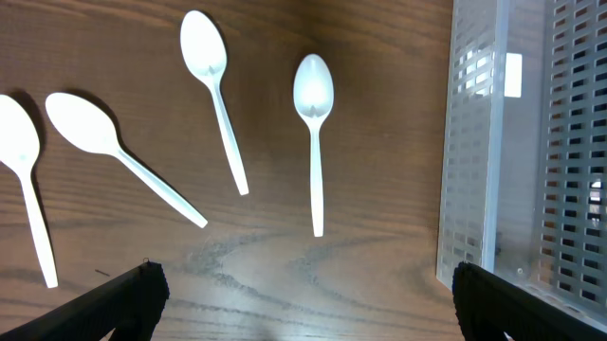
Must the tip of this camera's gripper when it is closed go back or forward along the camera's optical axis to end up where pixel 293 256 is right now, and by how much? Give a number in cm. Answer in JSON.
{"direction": "forward", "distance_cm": 19.9}

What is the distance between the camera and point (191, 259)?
0.284 meters

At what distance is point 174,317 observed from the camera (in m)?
0.283

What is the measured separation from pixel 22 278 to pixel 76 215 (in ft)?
0.230

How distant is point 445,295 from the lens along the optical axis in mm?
310

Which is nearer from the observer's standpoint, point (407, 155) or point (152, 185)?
point (152, 185)

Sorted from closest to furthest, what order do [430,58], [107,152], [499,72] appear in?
[499,72] < [107,152] < [430,58]

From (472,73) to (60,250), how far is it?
40.0 centimetres

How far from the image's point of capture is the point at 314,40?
11.75 inches

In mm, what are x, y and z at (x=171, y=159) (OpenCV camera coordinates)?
(-124, -11, 283)

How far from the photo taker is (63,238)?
27.3cm

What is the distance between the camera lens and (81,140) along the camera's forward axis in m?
0.269

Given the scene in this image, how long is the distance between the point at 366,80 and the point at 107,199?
267mm

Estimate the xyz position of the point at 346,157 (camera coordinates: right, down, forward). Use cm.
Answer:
(4.0, -1.3, 30.1)

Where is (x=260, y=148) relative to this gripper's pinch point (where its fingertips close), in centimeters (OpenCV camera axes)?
(-4.2, -5.5, 19.6)

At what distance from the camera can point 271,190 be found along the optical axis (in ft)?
0.960

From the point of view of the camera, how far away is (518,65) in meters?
0.318

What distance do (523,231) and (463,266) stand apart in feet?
0.959

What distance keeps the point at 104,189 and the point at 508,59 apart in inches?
16.45

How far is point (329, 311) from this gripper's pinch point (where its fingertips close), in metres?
0.228

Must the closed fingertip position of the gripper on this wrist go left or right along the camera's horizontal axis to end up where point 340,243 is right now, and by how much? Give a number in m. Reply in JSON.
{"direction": "right", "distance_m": 0.034}

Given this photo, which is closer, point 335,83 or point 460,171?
point 460,171

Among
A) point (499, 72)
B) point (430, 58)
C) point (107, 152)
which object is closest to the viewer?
point (499, 72)

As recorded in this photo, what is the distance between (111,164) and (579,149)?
43.0 centimetres

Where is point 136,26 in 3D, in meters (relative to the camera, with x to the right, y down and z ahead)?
(-0.156, -0.133, 0.281)

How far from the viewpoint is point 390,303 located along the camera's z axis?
0.998ft

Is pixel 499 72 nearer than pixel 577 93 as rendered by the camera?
Yes
